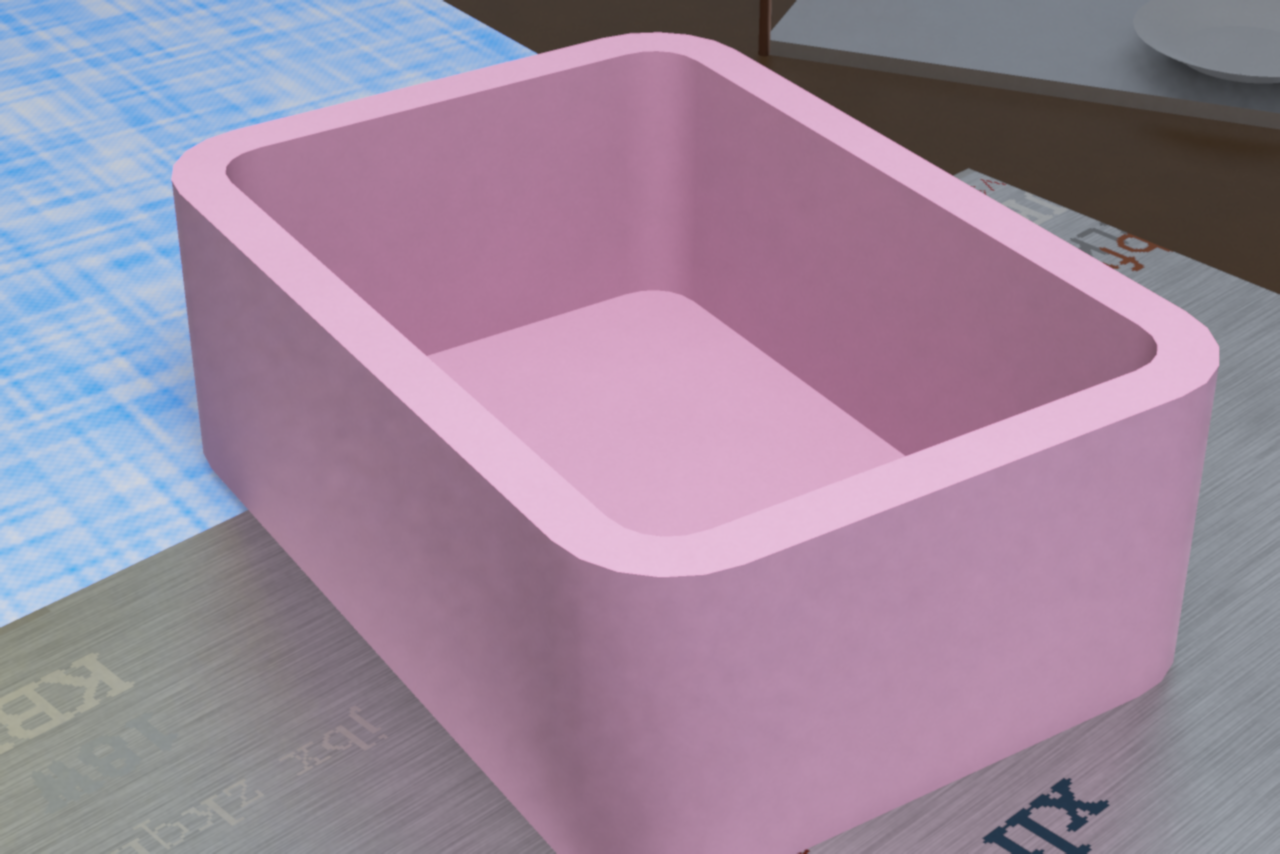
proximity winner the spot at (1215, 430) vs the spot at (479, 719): the spot at (479, 719)
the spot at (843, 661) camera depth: 282 millimeters
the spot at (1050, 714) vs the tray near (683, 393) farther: the tray near (683, 393)
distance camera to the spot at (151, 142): 477 millimeters
